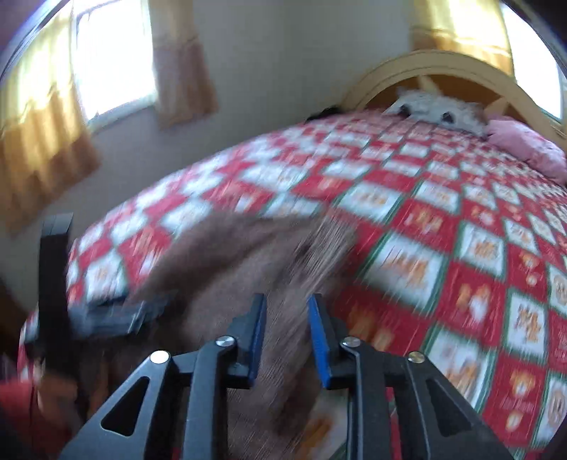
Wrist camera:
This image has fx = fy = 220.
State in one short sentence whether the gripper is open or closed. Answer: The gripper is open.
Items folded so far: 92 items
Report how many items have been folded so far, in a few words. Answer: 92 items
Calculate the distance from the spot at [220, 262] to pixel [341, 154]. [inches] Answer: That's roughly 16.0 inches.
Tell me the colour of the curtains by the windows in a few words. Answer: Yellow or gold
Give me the range from the camera to pixel [341, 154]. [inches] Answer: 18.9 inches from the camera.
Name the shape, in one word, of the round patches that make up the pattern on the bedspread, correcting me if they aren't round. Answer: Squares
Determine whether the spot at [220, 262] is located at a distance greater than 20 inches from the camera. Answer: no
